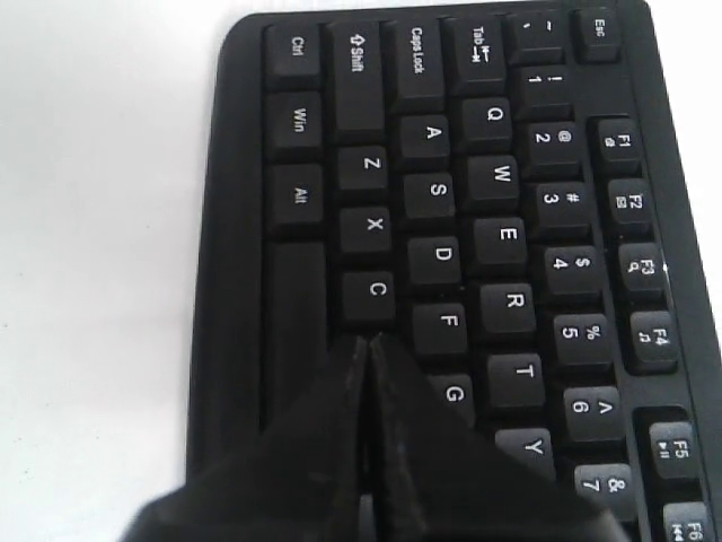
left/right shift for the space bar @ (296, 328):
Left by 2 centimetres.
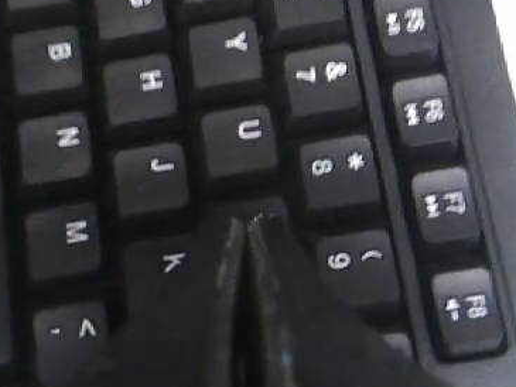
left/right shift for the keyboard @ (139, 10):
Left by 2 centimetres.
